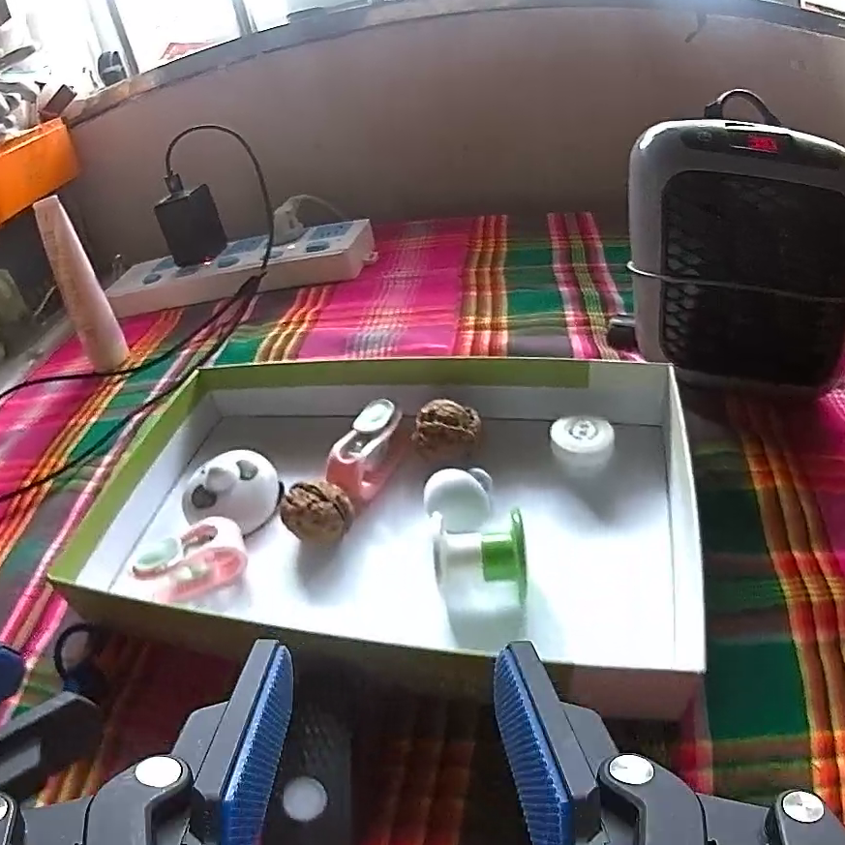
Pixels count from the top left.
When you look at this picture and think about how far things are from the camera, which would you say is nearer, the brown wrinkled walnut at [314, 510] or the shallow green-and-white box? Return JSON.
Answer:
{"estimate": "shallow green-and-white box"}
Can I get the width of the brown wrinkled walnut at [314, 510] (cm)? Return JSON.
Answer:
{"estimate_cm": 3.0}
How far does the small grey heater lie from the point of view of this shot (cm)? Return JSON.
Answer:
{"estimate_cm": 19.6}
